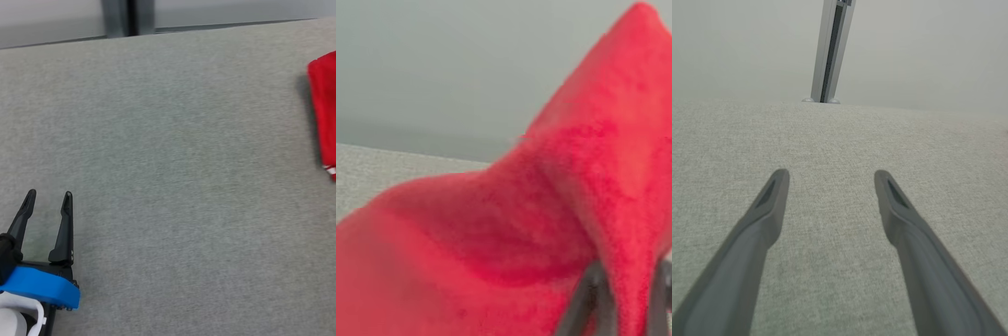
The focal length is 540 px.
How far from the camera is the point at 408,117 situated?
694 mm

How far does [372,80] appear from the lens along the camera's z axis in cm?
66.2

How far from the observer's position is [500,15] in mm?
594

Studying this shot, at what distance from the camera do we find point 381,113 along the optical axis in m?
0.693

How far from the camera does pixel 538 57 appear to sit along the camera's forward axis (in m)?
0.623

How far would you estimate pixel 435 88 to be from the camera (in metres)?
0.664

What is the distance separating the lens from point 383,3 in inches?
23.45

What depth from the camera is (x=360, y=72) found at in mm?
655
